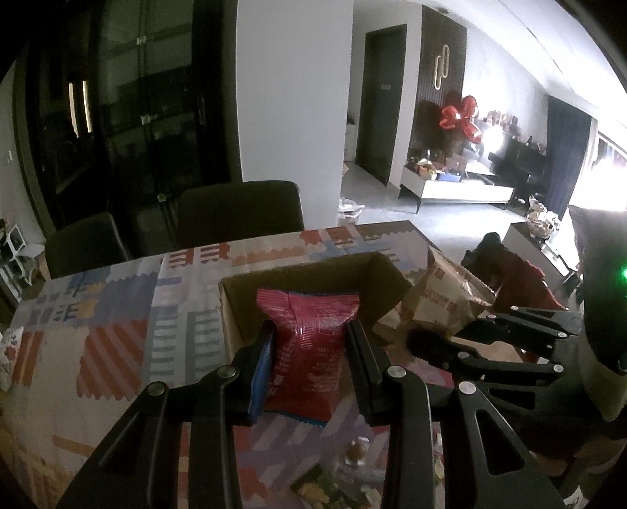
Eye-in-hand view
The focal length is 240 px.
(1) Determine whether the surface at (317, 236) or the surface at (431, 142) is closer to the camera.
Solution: The nearer one is the surface at (317, 236).
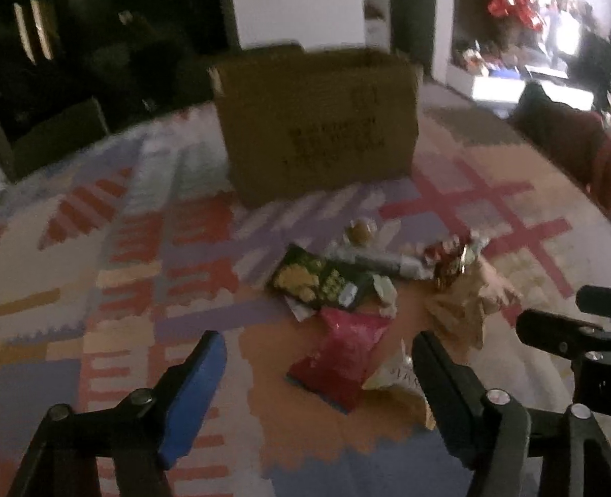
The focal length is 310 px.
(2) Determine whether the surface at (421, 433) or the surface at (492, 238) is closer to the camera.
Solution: The nearer one is the surface at (421, 433).
